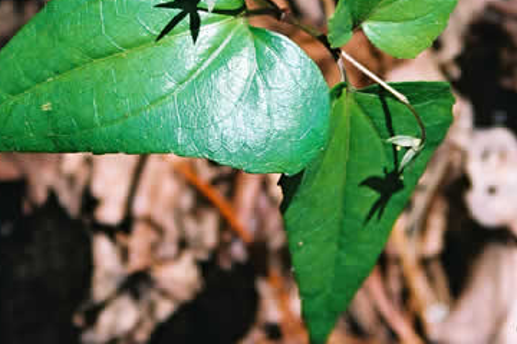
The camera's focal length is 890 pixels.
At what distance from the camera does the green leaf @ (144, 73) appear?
15.1 centimetres.
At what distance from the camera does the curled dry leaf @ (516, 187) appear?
23.2 centimetres.
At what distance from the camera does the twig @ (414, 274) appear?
23.8 centimetres.
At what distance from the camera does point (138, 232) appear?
24.8 centimetres.
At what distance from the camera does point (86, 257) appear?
25.1 centimetres.
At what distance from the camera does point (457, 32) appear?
24.4 centimetres.
